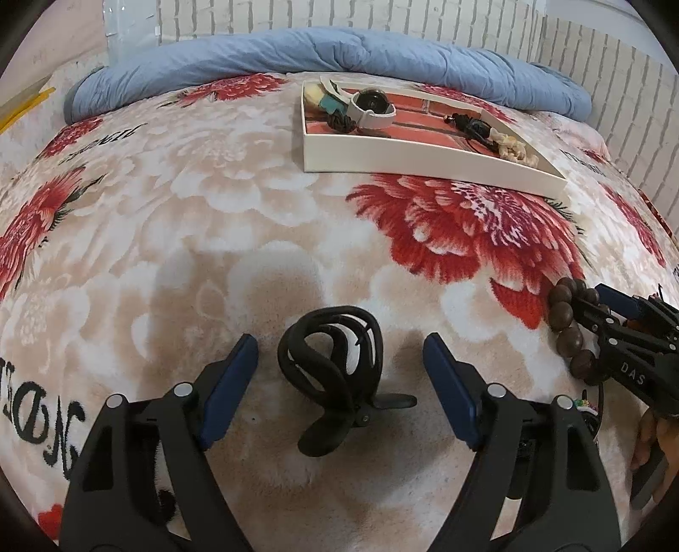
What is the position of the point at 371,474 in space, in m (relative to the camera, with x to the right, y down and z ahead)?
(0.013, 0.082, 0.081)

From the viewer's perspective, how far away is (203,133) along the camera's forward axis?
0.26 meters

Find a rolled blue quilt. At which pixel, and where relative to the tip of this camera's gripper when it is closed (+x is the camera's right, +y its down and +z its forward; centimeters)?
(339, 59), offset (0.1, -60.0, 40.6)

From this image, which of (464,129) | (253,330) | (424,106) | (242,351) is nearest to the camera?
(242,351)

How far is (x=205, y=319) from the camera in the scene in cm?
11.7

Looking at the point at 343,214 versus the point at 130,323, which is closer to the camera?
the point at 130,323

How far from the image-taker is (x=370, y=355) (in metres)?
0.10

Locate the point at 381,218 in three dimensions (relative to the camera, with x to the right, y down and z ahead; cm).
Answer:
(2.9, -3.5, 17.6)

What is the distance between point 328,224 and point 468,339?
109mm

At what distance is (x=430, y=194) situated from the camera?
0.20 m

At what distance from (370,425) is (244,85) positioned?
2.005 ft

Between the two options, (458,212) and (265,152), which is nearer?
(458,212)

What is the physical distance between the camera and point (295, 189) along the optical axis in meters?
0.19

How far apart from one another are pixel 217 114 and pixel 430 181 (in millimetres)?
311

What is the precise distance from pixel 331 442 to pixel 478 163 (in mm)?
249

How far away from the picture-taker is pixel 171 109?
356 millimetres

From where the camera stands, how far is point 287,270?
14.2 cm

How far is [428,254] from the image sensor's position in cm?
16.0
